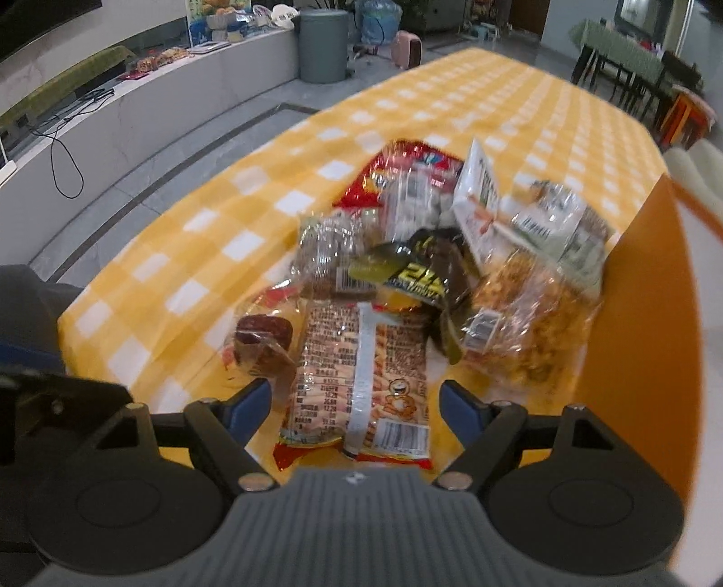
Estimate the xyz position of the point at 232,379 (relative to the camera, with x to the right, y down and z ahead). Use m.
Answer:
(-0.075, 0.045, 0.189)

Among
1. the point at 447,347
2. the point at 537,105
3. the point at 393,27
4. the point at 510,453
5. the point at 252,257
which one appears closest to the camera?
the point at 510,453

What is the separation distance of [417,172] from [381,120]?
0.19m

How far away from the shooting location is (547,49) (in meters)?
3.02

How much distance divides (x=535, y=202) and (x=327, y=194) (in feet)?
0.61

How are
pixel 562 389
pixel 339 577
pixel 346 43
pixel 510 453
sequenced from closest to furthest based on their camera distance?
pixel 339 577 → pixel 510 453 → pixel 562 389 → pixel 346 43

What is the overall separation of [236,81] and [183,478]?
5.314 feet

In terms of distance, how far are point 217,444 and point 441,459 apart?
138mm

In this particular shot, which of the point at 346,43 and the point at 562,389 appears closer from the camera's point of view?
the point at 562,389

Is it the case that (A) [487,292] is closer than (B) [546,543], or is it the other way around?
(B) [546,543]

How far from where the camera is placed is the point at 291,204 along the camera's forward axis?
0.28 metres

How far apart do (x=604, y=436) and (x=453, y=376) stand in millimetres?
132

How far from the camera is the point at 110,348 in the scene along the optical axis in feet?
0.62

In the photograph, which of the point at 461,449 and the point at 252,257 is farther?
the point at 252,257

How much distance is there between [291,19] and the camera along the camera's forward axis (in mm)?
1201

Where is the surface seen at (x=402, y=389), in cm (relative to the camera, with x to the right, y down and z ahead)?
(2.2, 4.3, 16.3)

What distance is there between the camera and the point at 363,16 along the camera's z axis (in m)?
1.85

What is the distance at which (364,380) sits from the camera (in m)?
0.16

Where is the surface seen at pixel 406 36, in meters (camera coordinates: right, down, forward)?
(0.277, -1.525, 1.471)

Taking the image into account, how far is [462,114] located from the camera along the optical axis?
0.41m

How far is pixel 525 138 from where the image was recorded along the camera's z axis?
1.271ft

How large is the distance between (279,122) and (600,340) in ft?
4.35

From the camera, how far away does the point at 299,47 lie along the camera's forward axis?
131.8 centimetres
